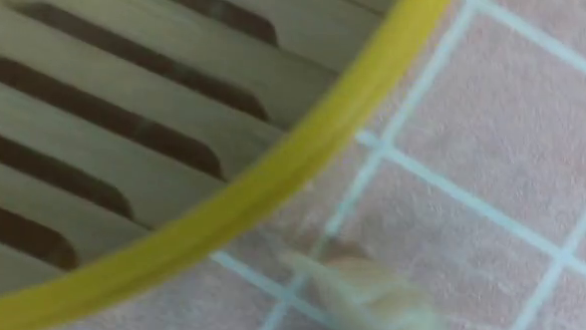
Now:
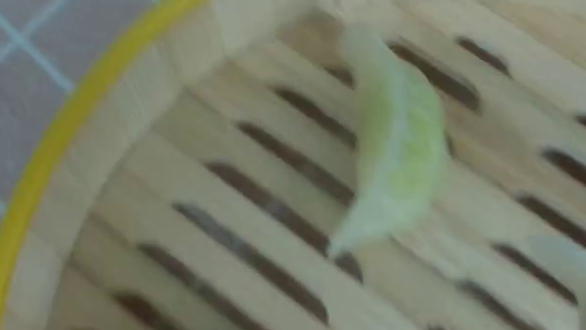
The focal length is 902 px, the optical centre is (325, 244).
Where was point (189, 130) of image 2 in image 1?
out of view
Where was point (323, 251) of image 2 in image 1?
out of view
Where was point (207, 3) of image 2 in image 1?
out of view
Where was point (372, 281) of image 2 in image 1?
out of view
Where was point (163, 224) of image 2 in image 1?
out of view
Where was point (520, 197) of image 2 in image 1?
out of view
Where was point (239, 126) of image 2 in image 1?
out of view
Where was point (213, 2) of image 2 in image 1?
out of view
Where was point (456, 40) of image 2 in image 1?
out of view
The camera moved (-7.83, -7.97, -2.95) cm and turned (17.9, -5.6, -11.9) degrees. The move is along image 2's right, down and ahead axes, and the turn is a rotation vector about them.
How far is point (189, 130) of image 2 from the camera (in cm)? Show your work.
Match in image 1: out of view, so can't triangulate
Estimated depth ≈ 25.1 cm
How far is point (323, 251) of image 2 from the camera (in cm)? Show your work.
Match in image 1: out of view, so can't triangulate
Estimated depth ≈ 23.8 cm
